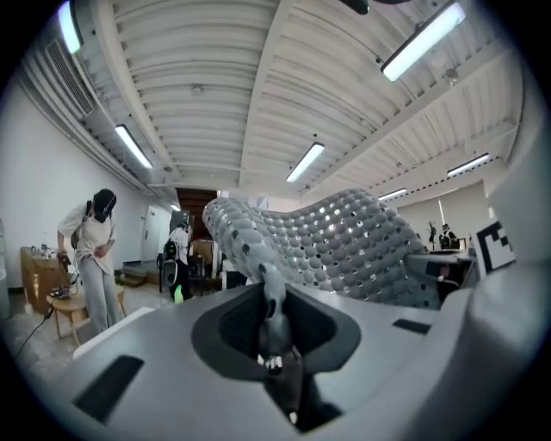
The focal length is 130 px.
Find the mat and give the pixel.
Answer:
(344,245)

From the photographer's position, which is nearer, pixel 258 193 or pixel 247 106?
pixel 247 106

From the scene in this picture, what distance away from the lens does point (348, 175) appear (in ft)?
9.73

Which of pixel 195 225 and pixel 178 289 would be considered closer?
pixel 178 289

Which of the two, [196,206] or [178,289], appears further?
[196,206]

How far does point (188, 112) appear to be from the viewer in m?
1.33

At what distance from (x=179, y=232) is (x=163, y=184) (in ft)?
5.81

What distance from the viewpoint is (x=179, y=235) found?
2139 mm

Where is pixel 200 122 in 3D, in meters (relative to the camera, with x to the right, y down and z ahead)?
(-1.134, -1.503, 1.555)

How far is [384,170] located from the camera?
2522 millimetres

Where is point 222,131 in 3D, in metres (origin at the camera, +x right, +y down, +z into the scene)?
(-0.841, -1.455, 1.792)

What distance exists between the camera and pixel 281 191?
3.84 meters

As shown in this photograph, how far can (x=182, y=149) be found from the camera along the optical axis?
206.4cm

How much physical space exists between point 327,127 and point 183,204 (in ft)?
13.96

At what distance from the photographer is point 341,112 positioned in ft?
4.53

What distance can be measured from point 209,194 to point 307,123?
10.523 ft

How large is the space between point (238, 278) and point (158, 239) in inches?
155.14

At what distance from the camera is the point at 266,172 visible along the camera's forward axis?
9.849 feet
